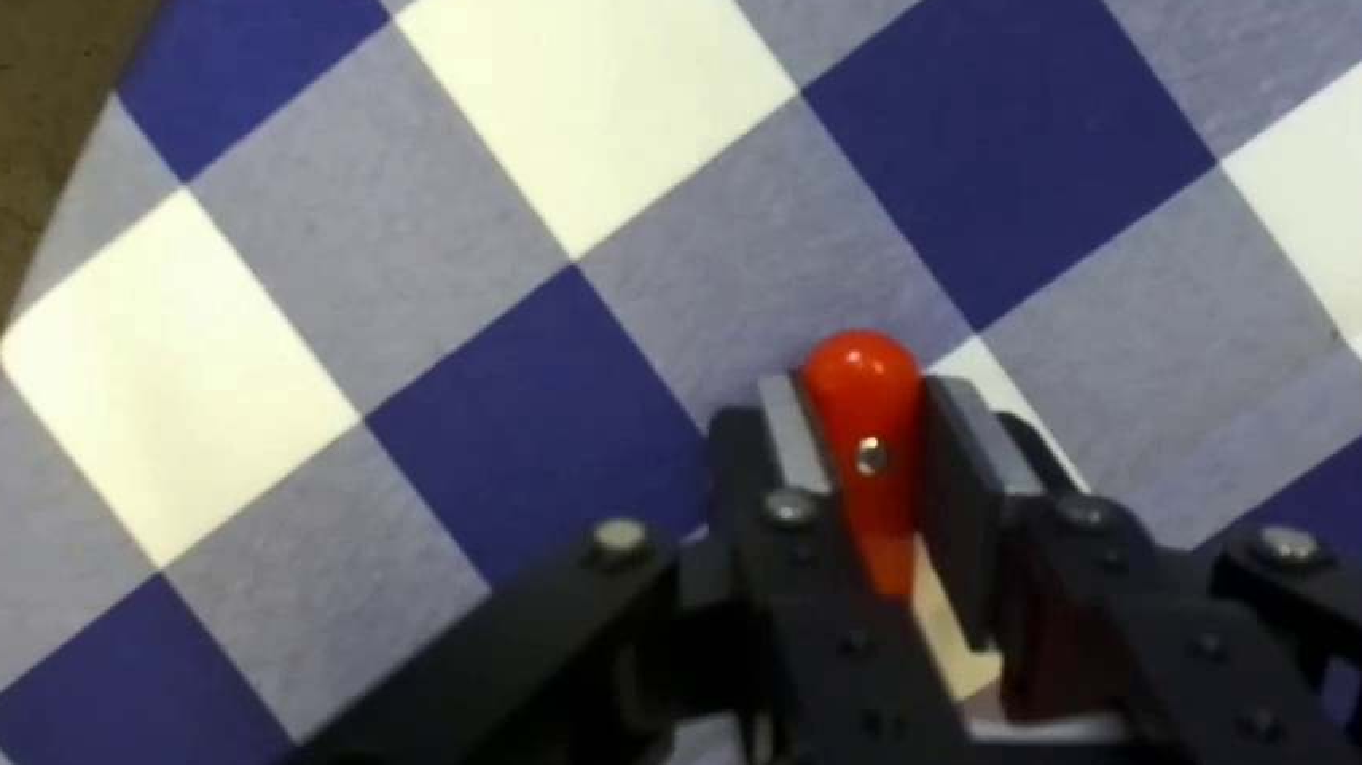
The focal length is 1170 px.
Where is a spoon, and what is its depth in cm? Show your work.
Position in the image: (862, 392)
Opposite edges: (846, 330), (913, 541)
Apparent span = √((913 − 846)² + (541 − 330)²) = 221 px
True span ≈ 3.1 cm
Distance = focal length × true span ÷ apparent span = 1170 × 3.1 ÷ 221 = 16.4 cm
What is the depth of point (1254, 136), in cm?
16.0
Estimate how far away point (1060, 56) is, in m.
0.161
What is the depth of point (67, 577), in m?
0.182
